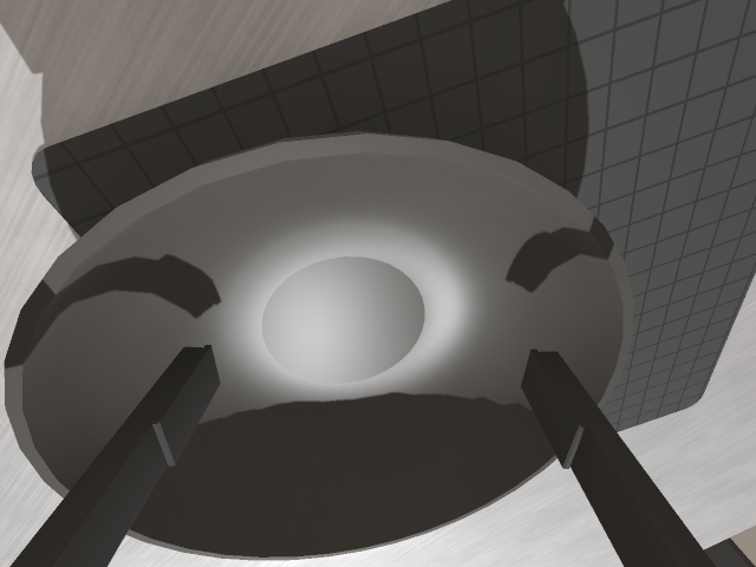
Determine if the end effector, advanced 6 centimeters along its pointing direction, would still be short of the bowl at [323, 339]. no
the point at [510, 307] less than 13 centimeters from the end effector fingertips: yes
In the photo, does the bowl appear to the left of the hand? yes
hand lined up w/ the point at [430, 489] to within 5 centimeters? no
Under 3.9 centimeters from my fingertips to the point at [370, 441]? no
